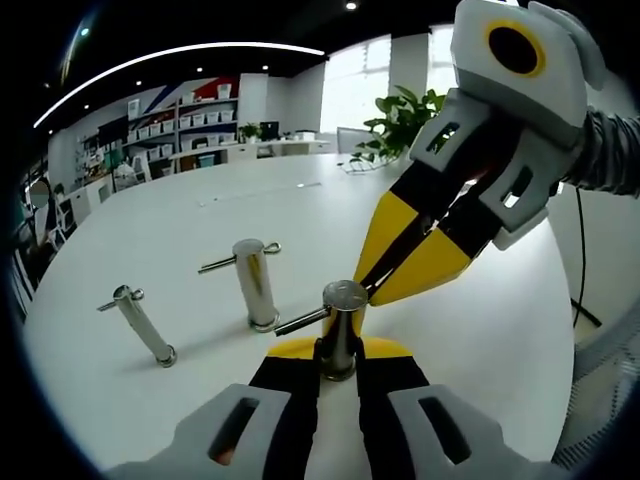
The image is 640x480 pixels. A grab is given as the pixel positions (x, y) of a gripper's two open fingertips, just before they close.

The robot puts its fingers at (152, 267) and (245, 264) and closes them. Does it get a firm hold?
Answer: No

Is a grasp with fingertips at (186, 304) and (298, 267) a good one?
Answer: Yes

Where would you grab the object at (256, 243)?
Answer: [[187, 297], [306, 278]]

